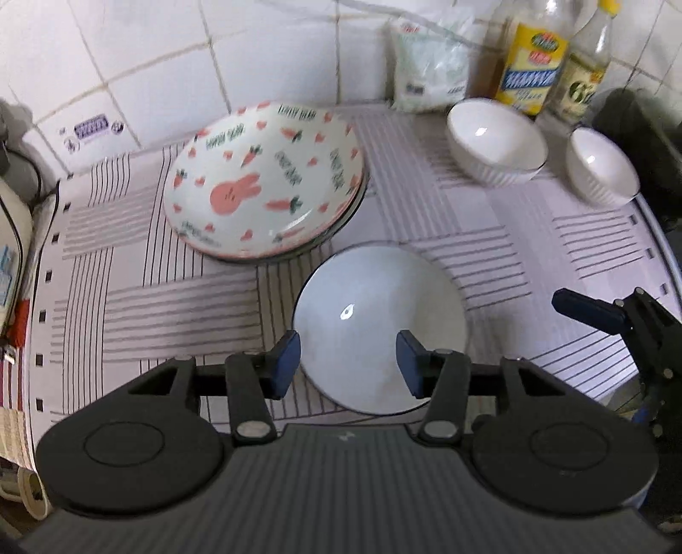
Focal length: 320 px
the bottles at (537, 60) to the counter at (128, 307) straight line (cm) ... 54.8
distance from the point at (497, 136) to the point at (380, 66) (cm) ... 17.6
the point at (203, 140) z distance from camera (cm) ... 30.5
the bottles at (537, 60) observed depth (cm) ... 27.7
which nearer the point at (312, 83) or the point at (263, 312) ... point at (263, 312)
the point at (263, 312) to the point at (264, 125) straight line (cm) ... 21.0
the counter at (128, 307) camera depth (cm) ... 26.7
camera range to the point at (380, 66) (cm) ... 35.6
